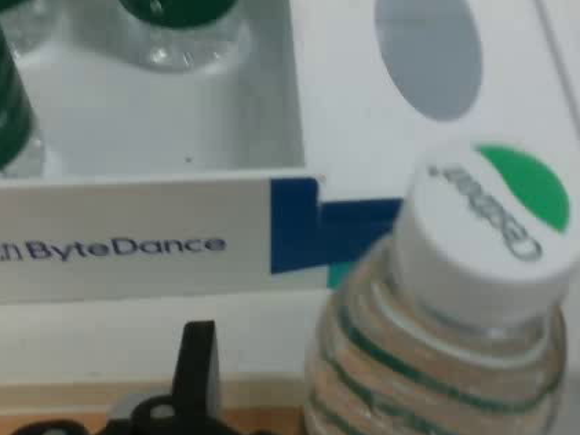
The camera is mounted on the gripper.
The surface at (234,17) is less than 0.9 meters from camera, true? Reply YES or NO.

YES

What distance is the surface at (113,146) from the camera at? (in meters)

0.389 meters, roughly.

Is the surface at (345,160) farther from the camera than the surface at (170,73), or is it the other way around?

The surface at (170,73) sits farther back.

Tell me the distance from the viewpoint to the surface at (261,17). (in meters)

It's 0.433 meters away.

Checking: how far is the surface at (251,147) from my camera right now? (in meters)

Looks like 0.391 meters.

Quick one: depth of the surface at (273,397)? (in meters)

About 0.321 meters from the camera.

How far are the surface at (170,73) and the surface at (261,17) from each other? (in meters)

About 0.058 meters apart.

